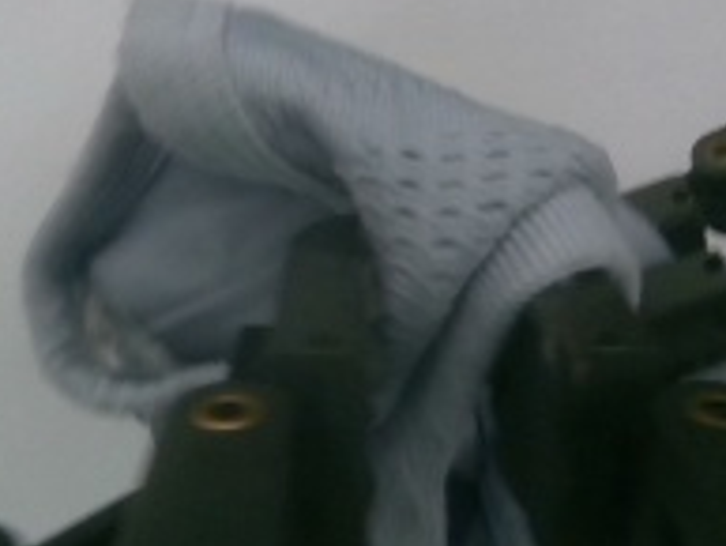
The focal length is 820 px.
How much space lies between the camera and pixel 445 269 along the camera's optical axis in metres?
0.096

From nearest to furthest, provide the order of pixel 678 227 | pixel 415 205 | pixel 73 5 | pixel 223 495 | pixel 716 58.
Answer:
pixel 223 495
pixel 415 205
pixel 678 227
pixel 73 5
pixel 716 58

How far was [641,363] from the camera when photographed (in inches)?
3.04

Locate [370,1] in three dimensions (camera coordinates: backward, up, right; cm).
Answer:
(-36.3, 12.2, 0.3)

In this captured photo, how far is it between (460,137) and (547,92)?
26.3 centimetres

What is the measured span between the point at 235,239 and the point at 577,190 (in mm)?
51

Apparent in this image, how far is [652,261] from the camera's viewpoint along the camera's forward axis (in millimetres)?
133

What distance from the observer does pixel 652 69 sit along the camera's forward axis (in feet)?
1.191

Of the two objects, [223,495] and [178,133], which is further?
[178,133]

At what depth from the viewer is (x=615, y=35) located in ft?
1.222

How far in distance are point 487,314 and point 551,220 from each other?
0.013m

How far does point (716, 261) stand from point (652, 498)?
7.3 centimetres

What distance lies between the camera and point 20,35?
0.321 metres

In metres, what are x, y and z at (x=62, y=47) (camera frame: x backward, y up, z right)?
(-0.321, 0.091, -0.121)

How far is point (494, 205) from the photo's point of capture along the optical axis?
9.5 centimetres

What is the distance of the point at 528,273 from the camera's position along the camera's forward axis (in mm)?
95

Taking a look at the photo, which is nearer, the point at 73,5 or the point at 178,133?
the point at 178,133

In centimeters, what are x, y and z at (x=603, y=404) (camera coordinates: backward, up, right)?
(-7.7, -1.2, 2.3)

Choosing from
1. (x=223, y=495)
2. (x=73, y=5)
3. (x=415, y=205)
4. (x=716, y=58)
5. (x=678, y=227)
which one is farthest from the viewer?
(x=716, y=58)

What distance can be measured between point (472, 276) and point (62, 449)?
0.176m

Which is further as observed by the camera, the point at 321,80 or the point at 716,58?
the point at 716,58

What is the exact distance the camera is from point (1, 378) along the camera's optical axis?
0.798 feet
